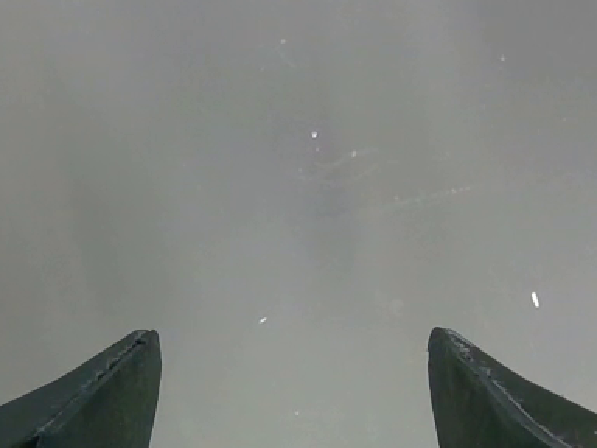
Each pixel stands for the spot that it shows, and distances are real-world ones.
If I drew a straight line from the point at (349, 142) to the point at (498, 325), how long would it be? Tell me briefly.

About 12.3 cm apart.

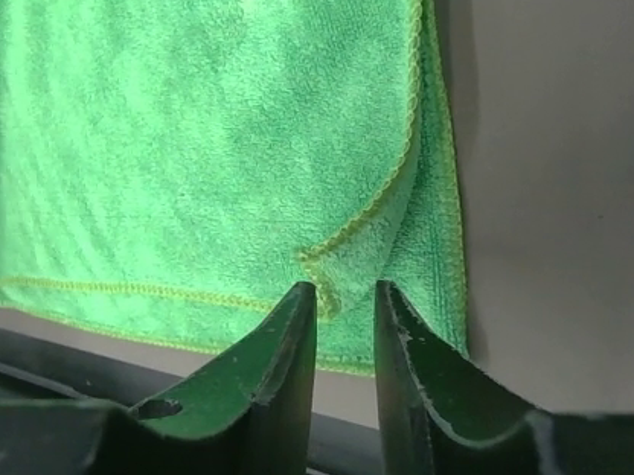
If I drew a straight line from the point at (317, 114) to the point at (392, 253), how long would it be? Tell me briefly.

About 4.7 cm apart.

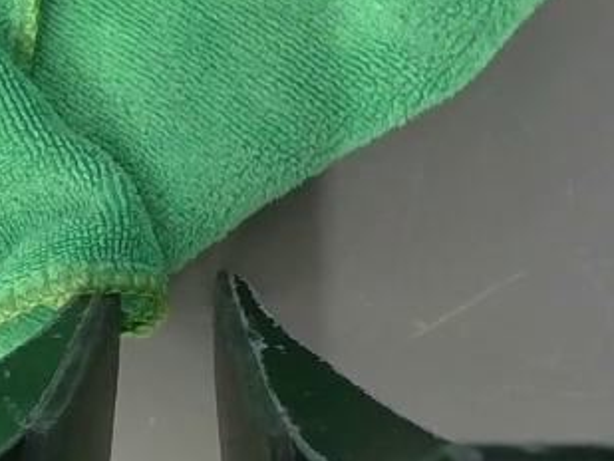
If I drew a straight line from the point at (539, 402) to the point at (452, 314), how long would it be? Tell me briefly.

About 2.3 cm apart.

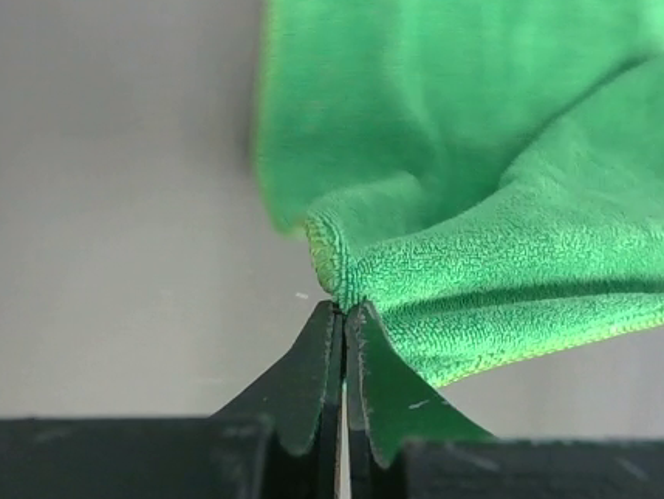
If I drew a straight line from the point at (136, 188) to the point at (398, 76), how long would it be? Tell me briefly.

About 12.6 cm apart.

